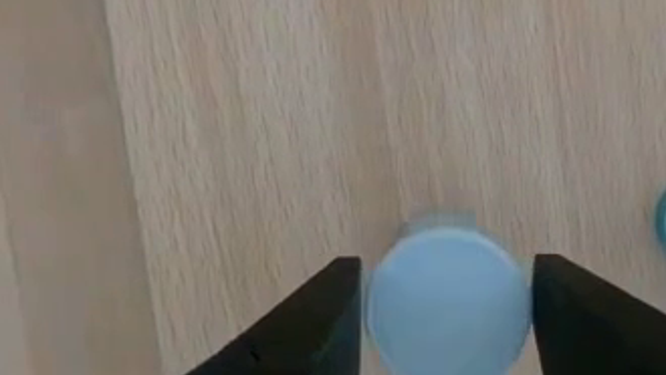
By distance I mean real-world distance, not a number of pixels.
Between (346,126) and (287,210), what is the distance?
2.6cm

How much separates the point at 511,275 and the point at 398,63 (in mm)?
78

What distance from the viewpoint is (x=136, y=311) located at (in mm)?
210

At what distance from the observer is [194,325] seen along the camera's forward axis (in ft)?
0.542

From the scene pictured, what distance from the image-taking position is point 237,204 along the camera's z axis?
0.541 feet

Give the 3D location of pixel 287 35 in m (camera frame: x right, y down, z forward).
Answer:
(-0.011, -0.038, 0.164)

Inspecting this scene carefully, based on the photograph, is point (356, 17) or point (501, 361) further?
point (356, 17)

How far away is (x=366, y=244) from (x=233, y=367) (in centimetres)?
10.0

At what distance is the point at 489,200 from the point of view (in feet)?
0.547

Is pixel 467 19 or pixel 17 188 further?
pixel 17 188

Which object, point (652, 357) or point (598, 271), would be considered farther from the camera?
point (598, 271)

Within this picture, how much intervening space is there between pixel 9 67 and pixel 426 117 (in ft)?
0.430

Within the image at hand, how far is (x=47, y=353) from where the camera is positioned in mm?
209

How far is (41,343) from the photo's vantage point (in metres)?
0.209

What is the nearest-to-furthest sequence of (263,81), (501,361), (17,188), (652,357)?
1. (652,357)
2. (501,361)
3. (263,81)
4. (17,188)

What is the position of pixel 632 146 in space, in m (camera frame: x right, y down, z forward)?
(0.080, -0.011, 0.167)

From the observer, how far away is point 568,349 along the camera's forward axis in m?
0.087

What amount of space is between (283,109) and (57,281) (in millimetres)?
98

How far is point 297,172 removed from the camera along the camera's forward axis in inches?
6.50

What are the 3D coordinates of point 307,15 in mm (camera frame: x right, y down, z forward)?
(-6, -43, 164)

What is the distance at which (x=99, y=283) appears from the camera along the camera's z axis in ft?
0.686

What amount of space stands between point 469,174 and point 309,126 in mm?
43

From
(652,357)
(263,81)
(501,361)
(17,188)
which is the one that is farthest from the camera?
(17,188)
